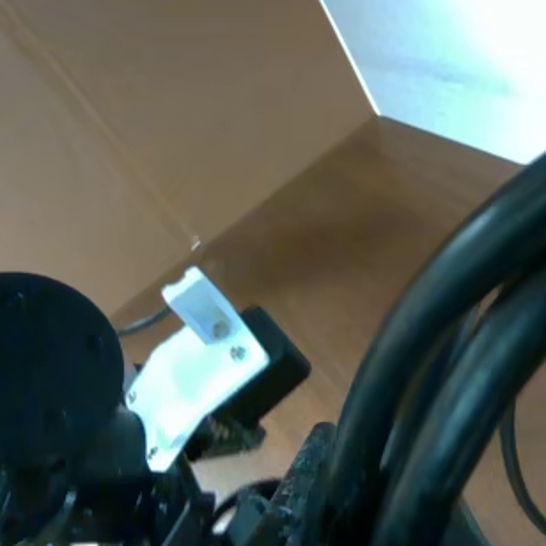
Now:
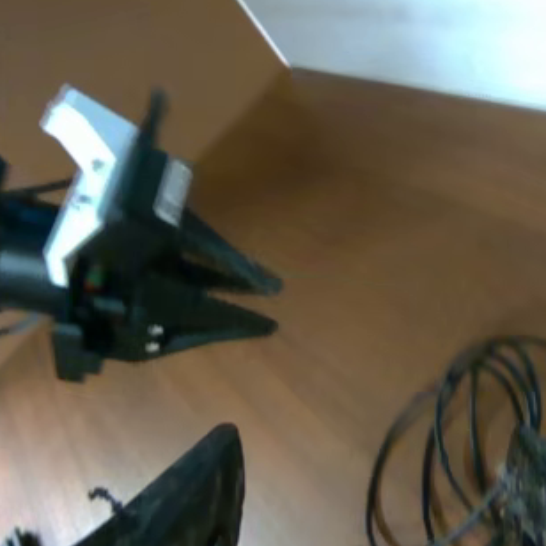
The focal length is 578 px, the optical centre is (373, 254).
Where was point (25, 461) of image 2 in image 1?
hidden
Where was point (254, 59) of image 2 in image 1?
[346, 103]
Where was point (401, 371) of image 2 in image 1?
hidden
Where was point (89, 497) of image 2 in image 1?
hidden
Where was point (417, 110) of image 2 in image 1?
[499, 178]
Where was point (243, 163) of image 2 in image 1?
[320, 200]
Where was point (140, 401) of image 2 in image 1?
hidden
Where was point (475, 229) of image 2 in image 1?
hidden
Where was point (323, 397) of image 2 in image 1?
hidden
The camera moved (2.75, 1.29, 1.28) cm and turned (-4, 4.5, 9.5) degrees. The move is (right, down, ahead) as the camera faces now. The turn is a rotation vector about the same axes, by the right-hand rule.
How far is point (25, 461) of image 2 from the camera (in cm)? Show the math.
Same point in image 1: hidden, so can't triangulate
Depth by eye ≈ 74.8 cm
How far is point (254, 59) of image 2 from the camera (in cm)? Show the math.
Same point in image 1: (346, 103)
Lens distortion: small
Corrected for the turn = (346, 103) rotated by (4, -4.5, -9.5) degrees = (271, 68)
Parallax in x = 271 - 254 = 17 px
Pixels from centre = 271 - 373 = -102 px
Depth = (focal length · move right - pixels from centre · move ahead) / parallax = (578 · 2.75 - (-102) · 1.28) / 17 = (1589.5 - (-130.56)) / 17 = 1720.06 / 17 = 101.2 cm
